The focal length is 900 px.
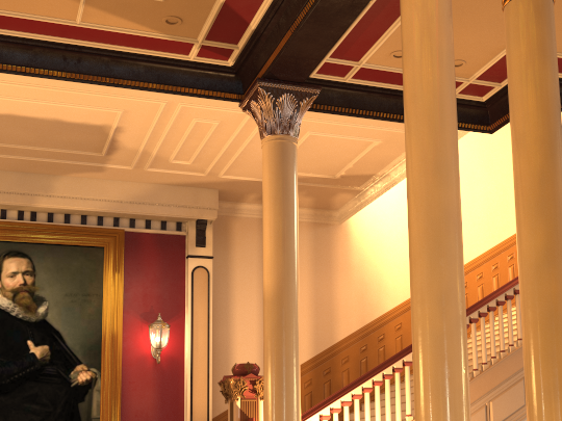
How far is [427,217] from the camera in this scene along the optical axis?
5.71 m

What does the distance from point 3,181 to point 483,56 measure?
681cm

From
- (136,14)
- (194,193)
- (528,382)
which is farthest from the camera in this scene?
(194,193)

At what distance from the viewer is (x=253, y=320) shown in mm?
13891

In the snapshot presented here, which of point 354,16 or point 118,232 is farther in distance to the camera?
point 118,232

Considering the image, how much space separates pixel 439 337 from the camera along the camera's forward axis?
215 inches

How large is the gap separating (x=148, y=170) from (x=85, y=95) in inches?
100

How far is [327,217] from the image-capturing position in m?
14.7

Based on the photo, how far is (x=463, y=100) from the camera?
33.7 ft

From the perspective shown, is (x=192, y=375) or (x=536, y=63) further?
(x=192, y=375)

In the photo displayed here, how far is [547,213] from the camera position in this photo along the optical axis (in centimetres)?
596

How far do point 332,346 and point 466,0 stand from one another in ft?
23.6

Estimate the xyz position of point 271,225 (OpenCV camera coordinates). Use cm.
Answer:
(-8, 15, 885)

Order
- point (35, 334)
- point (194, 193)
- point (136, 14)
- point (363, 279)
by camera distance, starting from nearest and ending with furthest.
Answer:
point (136, 14), point (35, 334), point (194, 193), point (363, 279)

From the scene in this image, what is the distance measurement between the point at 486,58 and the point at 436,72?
3594 millimetres

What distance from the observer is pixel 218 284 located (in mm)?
13876

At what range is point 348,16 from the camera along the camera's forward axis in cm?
788

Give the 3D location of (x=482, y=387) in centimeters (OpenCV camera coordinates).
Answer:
(244, 210, 1050)

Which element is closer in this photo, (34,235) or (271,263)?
(271,263)

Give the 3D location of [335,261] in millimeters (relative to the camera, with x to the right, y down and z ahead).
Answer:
(909, 829, 14596)

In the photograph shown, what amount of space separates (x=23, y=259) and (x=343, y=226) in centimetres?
502

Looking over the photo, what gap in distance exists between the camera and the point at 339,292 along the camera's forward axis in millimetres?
14469

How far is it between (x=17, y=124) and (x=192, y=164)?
2.42 meters
